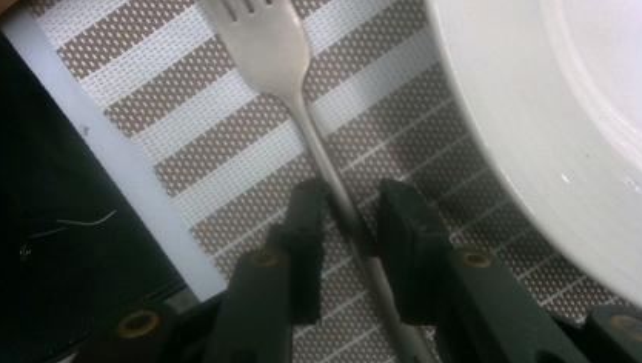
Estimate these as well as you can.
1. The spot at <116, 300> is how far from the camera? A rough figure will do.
approx. 26 cm
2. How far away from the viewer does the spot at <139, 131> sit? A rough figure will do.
approx. 11 cm
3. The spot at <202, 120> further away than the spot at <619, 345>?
yes
